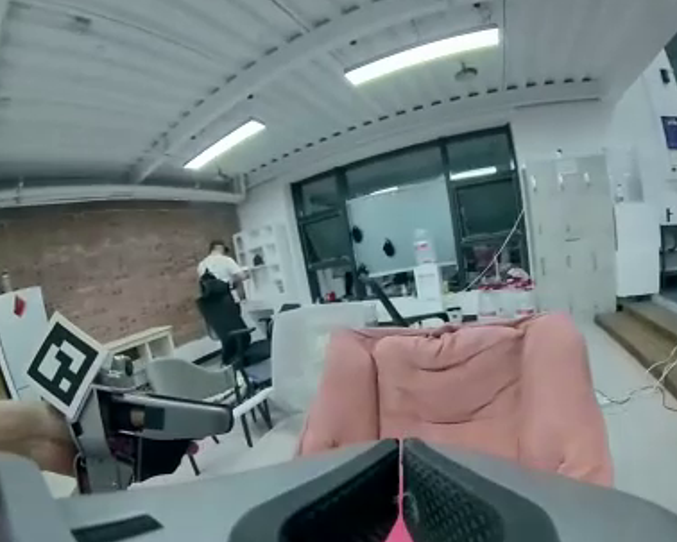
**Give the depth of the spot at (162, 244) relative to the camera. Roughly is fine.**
387 cm

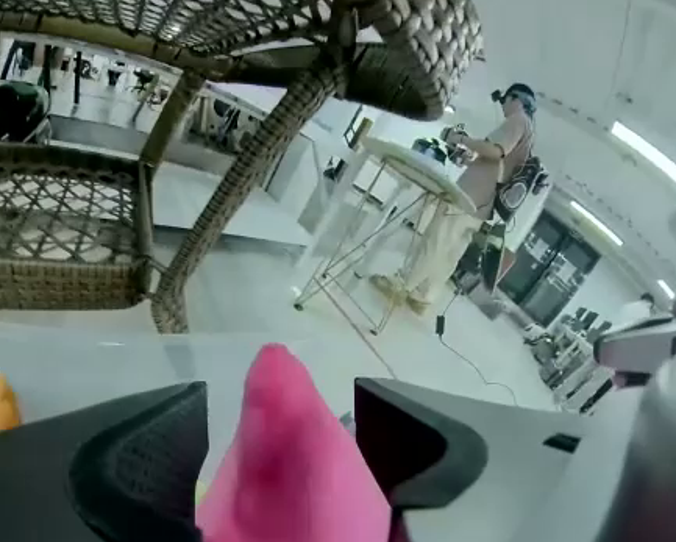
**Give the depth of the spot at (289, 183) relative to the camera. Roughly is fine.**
130 cm

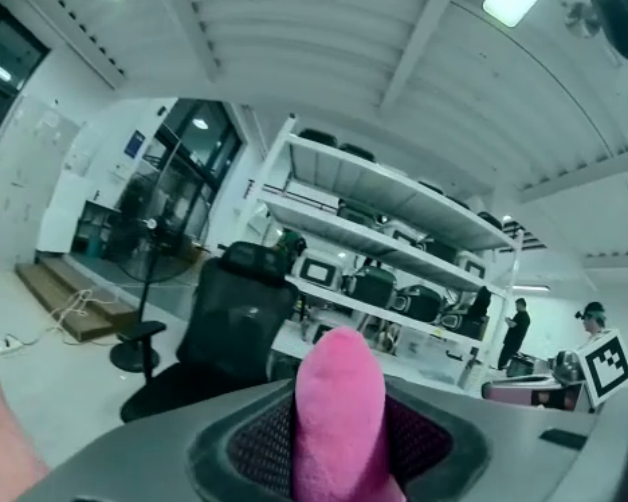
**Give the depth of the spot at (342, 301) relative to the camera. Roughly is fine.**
109 cm

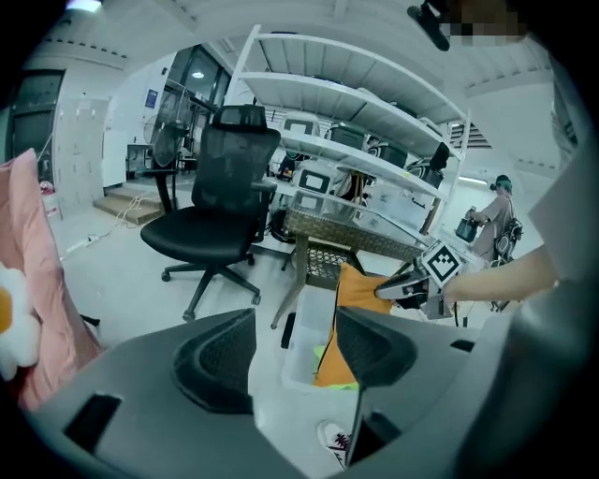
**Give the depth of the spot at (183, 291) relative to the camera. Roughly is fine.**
73 cm

